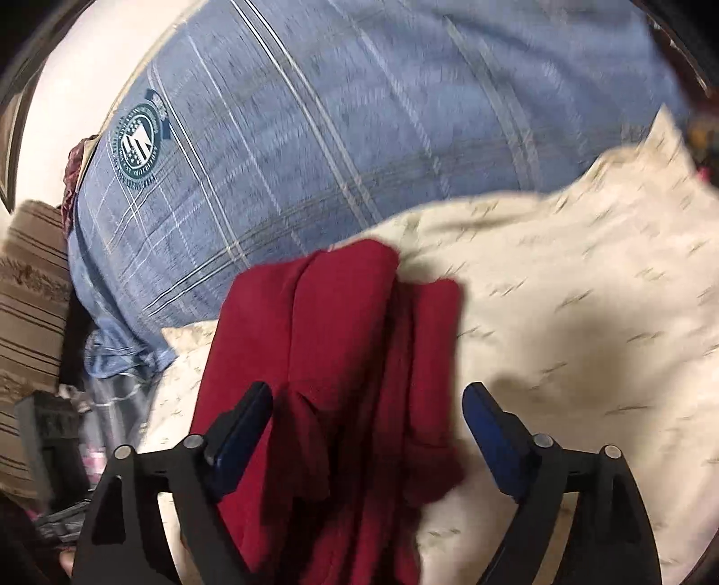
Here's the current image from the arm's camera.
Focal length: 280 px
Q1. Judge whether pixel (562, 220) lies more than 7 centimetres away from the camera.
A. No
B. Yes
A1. B

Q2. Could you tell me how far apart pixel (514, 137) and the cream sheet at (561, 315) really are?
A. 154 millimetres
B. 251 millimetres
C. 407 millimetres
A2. A

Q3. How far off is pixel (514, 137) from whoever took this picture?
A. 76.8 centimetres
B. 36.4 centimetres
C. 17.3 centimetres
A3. C

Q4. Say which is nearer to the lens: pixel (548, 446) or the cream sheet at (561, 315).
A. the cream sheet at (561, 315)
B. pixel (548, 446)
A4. B

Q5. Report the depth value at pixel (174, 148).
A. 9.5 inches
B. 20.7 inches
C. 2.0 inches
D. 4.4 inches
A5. A

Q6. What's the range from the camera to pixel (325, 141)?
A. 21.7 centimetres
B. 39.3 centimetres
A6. A

